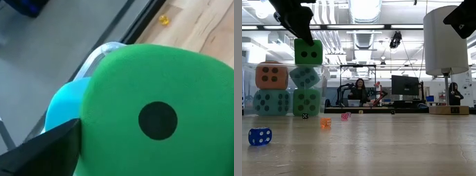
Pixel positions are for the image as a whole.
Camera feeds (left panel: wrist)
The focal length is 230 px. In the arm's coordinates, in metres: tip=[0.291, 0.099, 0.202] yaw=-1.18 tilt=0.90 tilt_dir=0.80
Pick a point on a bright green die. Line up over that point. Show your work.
Bright green die: at (163, 120)
Where the gripper would land: (161, 126)
Error right in the image ~ 0.005 m
Error up in the image ~ -0.001 m
Image right, in the arm's axes = (cos(yaw), sin(yaw)) = (cos(-1.18), sin(-1.18)) = (0.381, -0.925)
Image up, in the arm's axes = (-sin(yaw), cos(yaw)) = (0.925, 0.381)
Move = error right * image right + error up * image up = 0.005 * (0.381, -0.925) + (-0.001) * (0.925, 0.381) = (0.001, -0.005) m
Target = tip + move = (0.291, 0.099) + (0.001, -0.005) = (0.292, 0.094) m
Length of the move = sqrt(0.001**2 + (-0.005)**2) = 0.005 m
Lined up before moving (within 0.02 m)? 0.005 < 0.02, so yes
